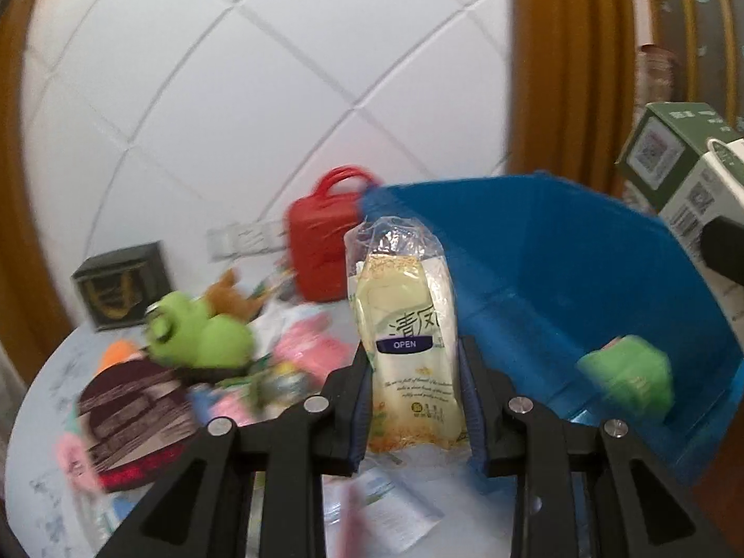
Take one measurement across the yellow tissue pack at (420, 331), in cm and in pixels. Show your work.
Actual size ≈ 3.4 cm
Endpoints: (360, 338), (457, 328)
Apparent size = √((457 − 360)² + (338 − 328)²) = 98 px
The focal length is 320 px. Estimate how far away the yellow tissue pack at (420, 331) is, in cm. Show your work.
Depth = focal length × actual size ÷ apparent size = 320 × 3.4 ÷ 98 = 11.1 cm
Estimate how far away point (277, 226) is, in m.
0.76
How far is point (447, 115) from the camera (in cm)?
82.5
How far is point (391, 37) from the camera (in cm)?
68.0
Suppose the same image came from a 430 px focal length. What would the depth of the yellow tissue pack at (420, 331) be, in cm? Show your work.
Depth = focal length × actual size ÷ apparent size = 430 × 3.4 ÷ 98 = 14.9 cm
